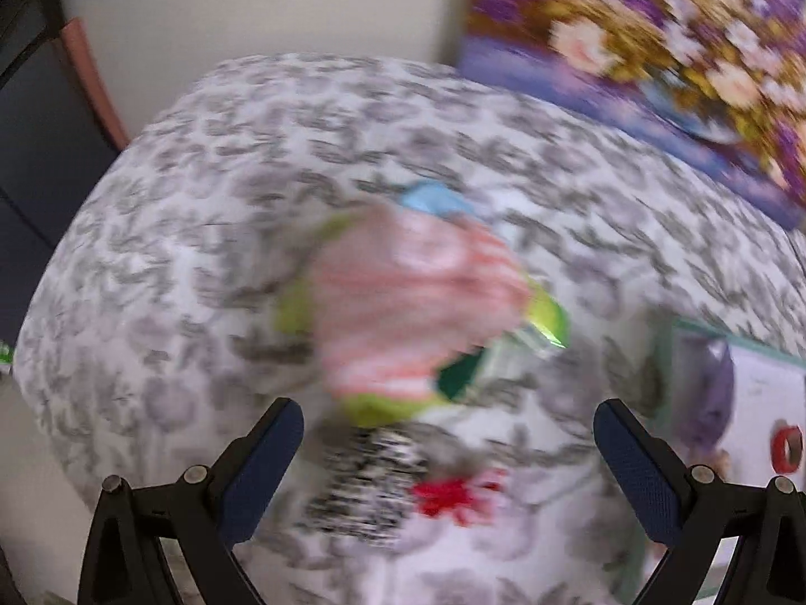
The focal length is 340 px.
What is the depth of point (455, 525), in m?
0.192
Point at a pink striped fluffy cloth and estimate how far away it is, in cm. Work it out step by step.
Location: (408, 290)
Edges: (324, 377), (488, 229)
Span in pixels = √((488 − 324)² + (377 − 229)²) = 221 px
Real span ≈ 12.9 cm
Distance from the camera = focal length × real span ÷ span in pixels = 340 × 12.9 ÷ 221 = 19.8 cm
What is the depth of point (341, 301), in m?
0.189
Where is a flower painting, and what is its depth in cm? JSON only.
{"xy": [620, 42], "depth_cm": 28.1}
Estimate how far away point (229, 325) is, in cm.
23.9
